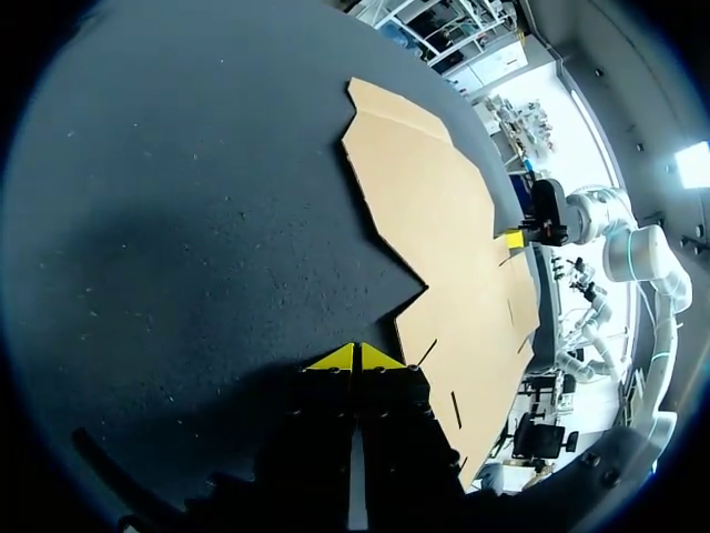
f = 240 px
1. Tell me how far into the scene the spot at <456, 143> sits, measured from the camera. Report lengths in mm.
Approx. 283 mm.
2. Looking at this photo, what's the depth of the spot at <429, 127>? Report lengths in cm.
Approx. 23.0 cm.
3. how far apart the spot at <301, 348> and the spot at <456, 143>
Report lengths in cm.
Approx. 32.5 cm.
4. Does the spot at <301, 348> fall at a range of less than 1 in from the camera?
No.
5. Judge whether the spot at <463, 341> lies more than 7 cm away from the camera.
Yes.
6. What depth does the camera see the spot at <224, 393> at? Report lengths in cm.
Approx. 6.3 cm.
